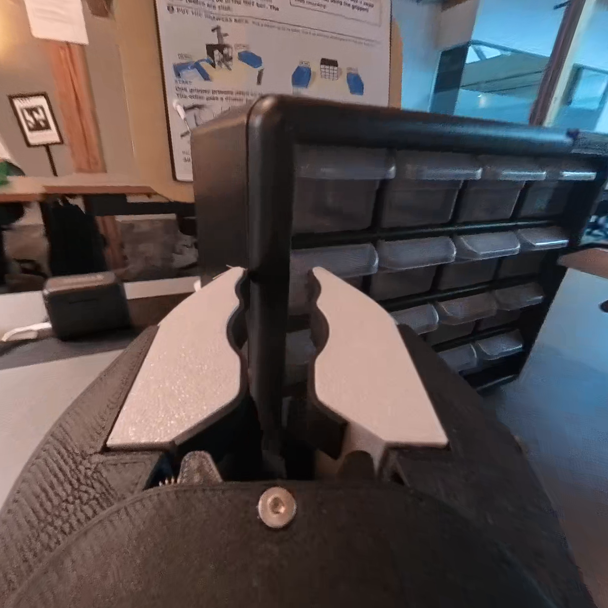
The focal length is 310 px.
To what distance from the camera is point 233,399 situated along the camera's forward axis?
7.1cm

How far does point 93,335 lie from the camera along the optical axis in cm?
33.3

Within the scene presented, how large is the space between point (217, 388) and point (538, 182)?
9.88 inches

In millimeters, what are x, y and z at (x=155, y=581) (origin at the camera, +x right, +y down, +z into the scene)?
(-20, 38, 41)

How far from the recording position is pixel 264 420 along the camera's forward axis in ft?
0.573

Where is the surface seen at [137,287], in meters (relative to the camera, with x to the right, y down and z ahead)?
(-0.259, -0.025, 0.454)

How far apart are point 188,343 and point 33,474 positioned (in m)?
0.041

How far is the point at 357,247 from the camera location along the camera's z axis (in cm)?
16.1

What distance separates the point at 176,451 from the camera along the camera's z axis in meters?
0.061

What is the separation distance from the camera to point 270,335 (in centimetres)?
14.9

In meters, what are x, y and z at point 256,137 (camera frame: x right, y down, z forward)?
(-0.018, -0.061, 0.110)

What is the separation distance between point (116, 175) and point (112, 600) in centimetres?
219.2

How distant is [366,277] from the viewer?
0.184m

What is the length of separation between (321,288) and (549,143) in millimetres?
179

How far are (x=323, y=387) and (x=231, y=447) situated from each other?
27mm

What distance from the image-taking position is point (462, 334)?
26.2 centimetres

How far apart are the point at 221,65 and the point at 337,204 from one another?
0.289m

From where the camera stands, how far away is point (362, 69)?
38.7 centimetres
